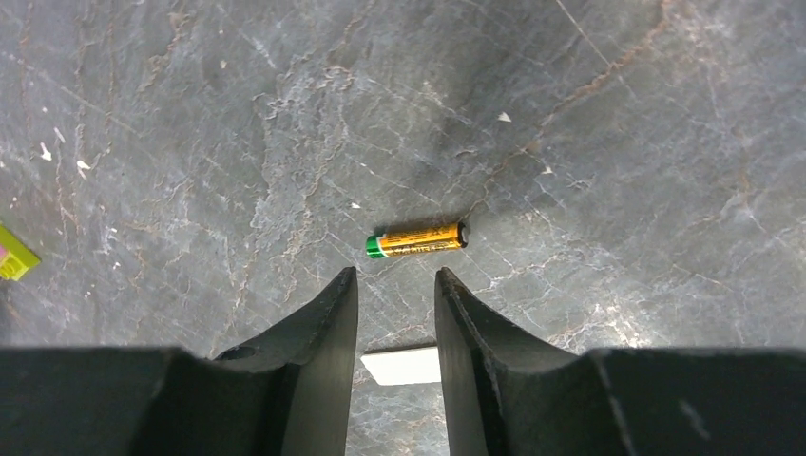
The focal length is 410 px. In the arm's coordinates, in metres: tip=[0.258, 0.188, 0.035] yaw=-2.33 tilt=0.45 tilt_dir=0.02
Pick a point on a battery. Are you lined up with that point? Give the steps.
Battery: pixel (440, 237)
Going straight down, the gripper lands at: (414, 242)
Offset right in the image ≈ 0.011 m
Offset up in the image ≈ 0.005 m
Image right, in the arm's axes = (cos(yaw), sin(yaw)) = (cos(-2.33), sin(-2.33)) = (-0.688, -0.725)
Image up, in the arm's axes = (-sin(yaw), cos(yaw)) = (0.725, -0.688)
Move = offset right × image right + offset up × image up = 0.011 × (-0.688, -0.725) + 0.005 × (0.725, -0.688) = (-0.004, -0.011) m
New position = tip + move = (0.258, 0.188) + (-0.004, -0.011) = (0.254, 0.177) m
Length of the move = √((-0.004)² + (-0.011)²) = 0.012 m
Lined up (within 0.02 m)? 0.012 < 0.02, so yes
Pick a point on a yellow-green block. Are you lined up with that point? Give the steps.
Yellow-green block: pixel (21, 265)
Going straight down, the gripper lands at: (414, 242)
Offset right in the image ≈ -0.285 m
Offset up in the image ≈ -0.080 m
Image right, in the arm's axes = (cos(yaw), sin(yaw)) = (cos(-2.33), sin(-2.33)) = (-0.688, -0.725)
Image up, in the arm's axes = (-sin(yaw), cos(yaw)) = (0.725, -0.688)
Move = offset right × image right + offset up × image up = -0.285 × (-0.688, -0.725) + (-0.080) × (0.725, -0.688) = (0.138, 0.262) m
New position = tip + move = (0.258, 0.188) + (0.138, 0.262) = (0.396, 0.450) m
Length of the move = √(0.138² + 0.262²) = 0.296 m
Lined up (within 0.02 m)? 0.296 ≥ 0.02, so no
